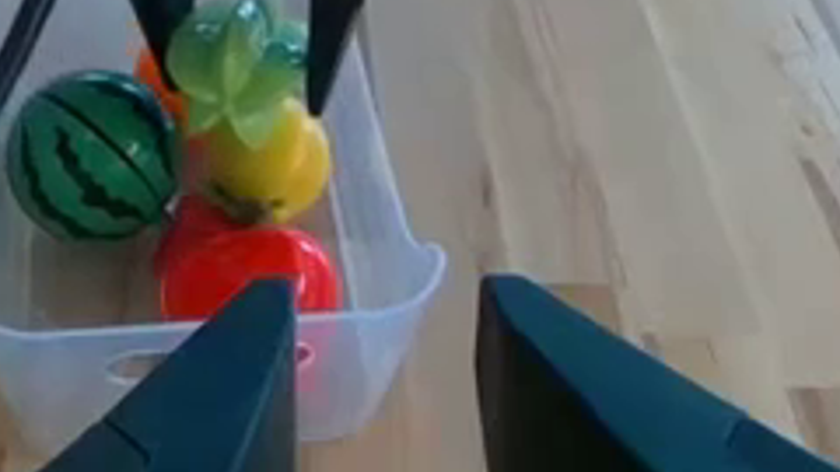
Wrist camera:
[request] What's the grasp width for the striped watermelon? Reply in plain English.
[reply] I'd estimate 5.8 cm.
[request] Guess how far the striped watermelon is from the lens. Reply in plain English.
[reply] That's 38.8 cm.
